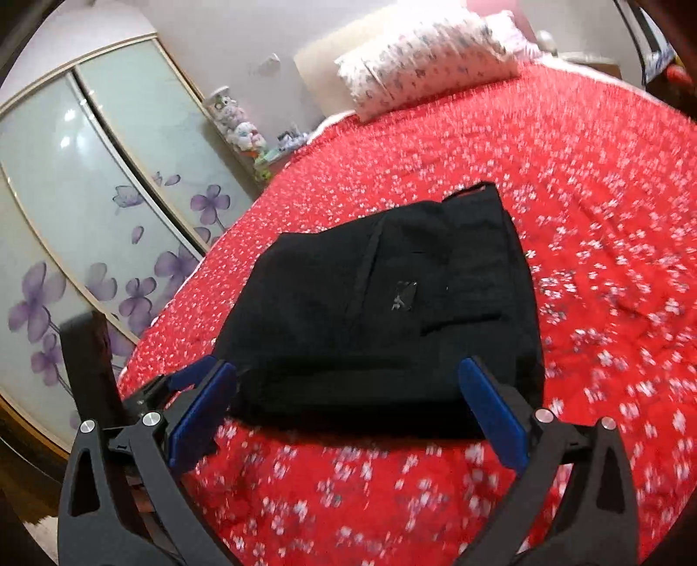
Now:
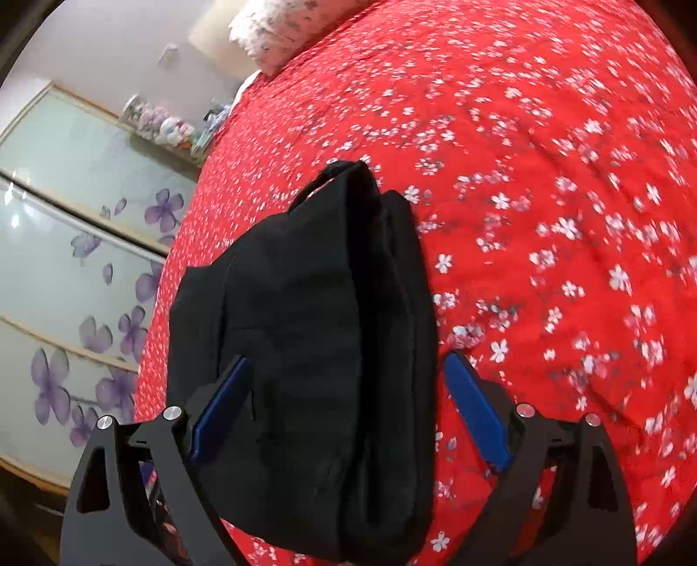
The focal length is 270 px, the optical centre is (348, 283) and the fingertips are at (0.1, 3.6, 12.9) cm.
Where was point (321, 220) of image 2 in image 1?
[487, 201]
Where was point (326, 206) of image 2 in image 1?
[489, 196]
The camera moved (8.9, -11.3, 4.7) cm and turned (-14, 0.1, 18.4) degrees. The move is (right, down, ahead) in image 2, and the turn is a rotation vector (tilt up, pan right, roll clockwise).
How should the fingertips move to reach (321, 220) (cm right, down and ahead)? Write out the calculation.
In image 1: (487, 201)
Lens distortion: too large to triangulate
Estimated depth ≈ 12.7 cm
Right of the camera = (x - centre x) × depth / focal length = (321 - 348) × 12.7 / 270 = -1.3 cm
Down from the camera = (y - centre y) × depth / focal length = (220 - 283) × 12.7 / 270 = -3.0 cm
From the fingertips = (right, down, depth) - fingertips = (-1.3, -3.0, 12.7) - (0.1, 3.6, 12.9) = (-1.4, -6.6, -0.2) cm
Would the fingertips close on that exact spot? no
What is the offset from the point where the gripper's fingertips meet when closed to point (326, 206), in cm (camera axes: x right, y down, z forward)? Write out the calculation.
In image 1: (489, 196)
Lens distortion: too large to triangulate
Estimated depth ≈ 12.7 cm
Right of the camera ≈ -1.0 cm
Down from the camera ≈ -3.8 cm
From the fingertips = (right, down, depth) - fingertips = (-1.0, -3.8, 12.7) - (0.1, 3.6, 12.9) = (-1.1, -7.4, -0.2) cm
Would the fingertips close on that exact spot? no
